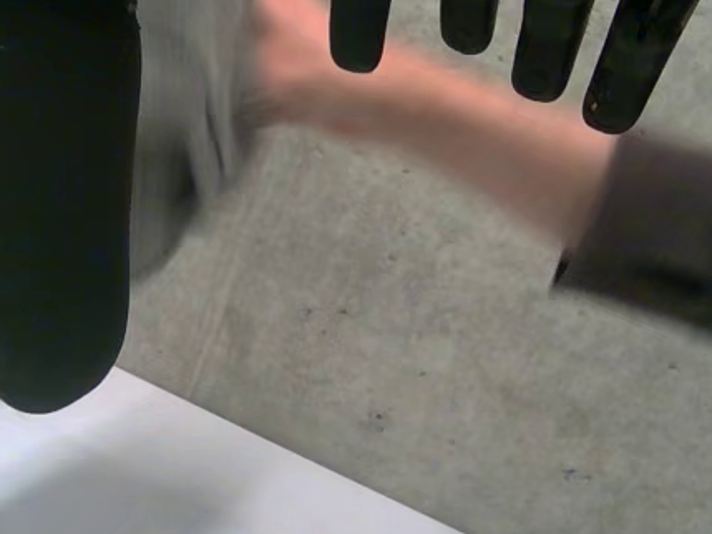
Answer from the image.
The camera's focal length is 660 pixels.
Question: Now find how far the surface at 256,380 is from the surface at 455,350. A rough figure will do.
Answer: 9 inches

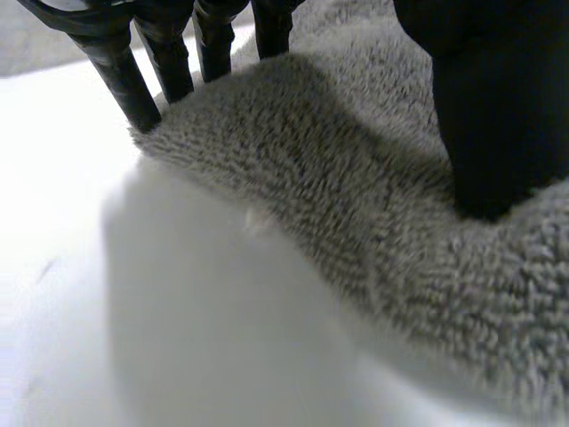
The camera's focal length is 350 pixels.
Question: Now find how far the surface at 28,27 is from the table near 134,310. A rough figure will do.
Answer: 22 inches

